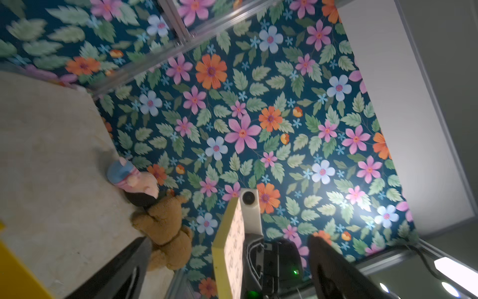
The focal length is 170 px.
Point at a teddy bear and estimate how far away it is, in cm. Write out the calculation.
Position in the image: (160, 222)
Endpoints: (156, 203), (179, 268)
Apparent size = sqrt((179 - 156)^2 + (268 - 203)^2) = 69 px
Physical size: about 23.7 cm
Distance from the camera = focal length * physical size / apparent size = 170 * 23.7 / 69 = 58.4 cm
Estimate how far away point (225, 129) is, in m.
0.65
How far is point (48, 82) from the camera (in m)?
0.48
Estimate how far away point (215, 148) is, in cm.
66.1
